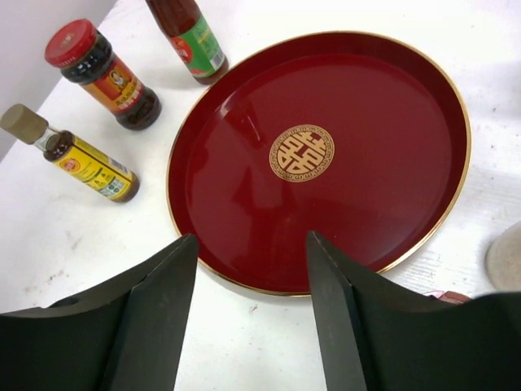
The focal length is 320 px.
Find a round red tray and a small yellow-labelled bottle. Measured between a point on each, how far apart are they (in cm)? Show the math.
Round red tray: pixel (335, 133), depth ~ 33.3 cm
Small yellow-labelled bottle: pixel (62, 147), depth ~ 31.9 cm
Difference in the image plane ~ 27.8 cm
Depth difference = 33.3 - 31.9 = 1.4 cm
Total distance = sqrt(difference in the image plane**2 + depth difference**2) = sqrt(27.8**2 + 1.4**2) = 27.8 cm
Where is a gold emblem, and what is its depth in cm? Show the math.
Location: (303, 151)
Edge pixels: (269, 153), (333, 153)
Apparent size = 333 - 269 = 64 px
Actual size ~ 6.9 cm
Distance = focal length * actual size / apparent size = 320 * 6.9 / 64 = 34.5 cm
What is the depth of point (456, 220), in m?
0.26
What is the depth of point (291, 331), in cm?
27.1
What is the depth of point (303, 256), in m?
0.29
